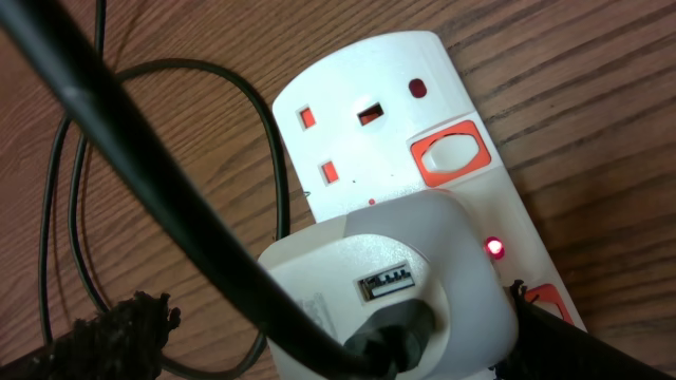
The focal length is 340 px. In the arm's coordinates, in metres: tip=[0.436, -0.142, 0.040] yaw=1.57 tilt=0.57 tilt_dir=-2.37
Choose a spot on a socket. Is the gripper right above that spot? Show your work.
Socket: at (369, 86)
Spot straight below the gripper: (334, 314)
Gap right in the picture ≈ 0.000 m
Gap up in the picture ≈ 0.069 m
Picture right, in the arm's axes = (cos(yaw), sin(yaw)) = (cos(1.57), sin(1.57)) = (0.001, 1.000)
Picture up, in the arm's axes = (-sin(yaw), cos(yaw)) = (-1.000, 0.001)
Move = gap right × picture right + gap up × picture up = 0.000 × (0.001, 1.000) + 0.069 × (-1.000, 0.001) = (-0.069, 0.000) m
New position = tip + move = (0.436, -0.142) + (-0.069, 0.000) = (0.367, -0.142) m
Distance to move = √((-0.069)² + 0.000²) = 0.069 m
Lined up (within 0.02 m)? 0.069 ≥ 0.02, so no
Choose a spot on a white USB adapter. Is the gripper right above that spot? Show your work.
White USB adapter: at (391, 253)
Spot straight below the gripper: (334, 314)
Gap right in the picture ≈ 0.018 m
Gap up in the picture ≈ 0.020 m
Picture right, in the arm's axes = (cos(yaw), sin(yaw)) = (cos(1.57), sin(1.57)) = (0.001, 1.000)
Picture up, in the arm's axes = (-sin(yaw), cos(yaw)) = (-1.000, 0.001)
Move = gap right × picture right + gap up × picture up = 0.018 × (0.001, 1.000) + 0.020 × (-1.000, 0.001) = (-0.020, 0.018) m
New position = tip + move = (0.436, -0.142) + (-0.020, 0.018) = (0.416, -0.124) m
Distance to move = √((-0.020)² + 0.018²) = 0.027 m
Lined up (within 0.02 m)? 0.027 ≥ 0.02, so no
